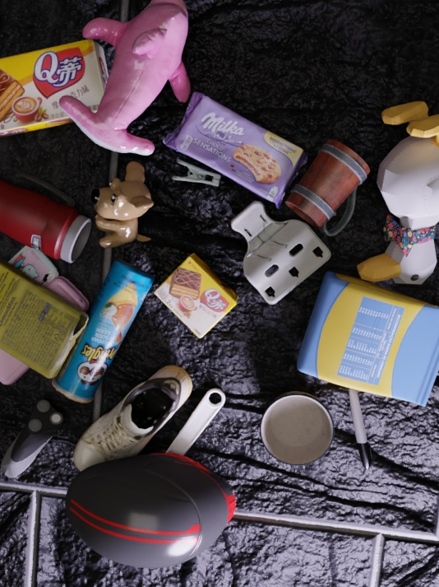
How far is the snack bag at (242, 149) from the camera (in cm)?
115.2
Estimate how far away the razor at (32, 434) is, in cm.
125.3
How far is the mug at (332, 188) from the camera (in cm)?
113.7
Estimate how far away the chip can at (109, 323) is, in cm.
120.0
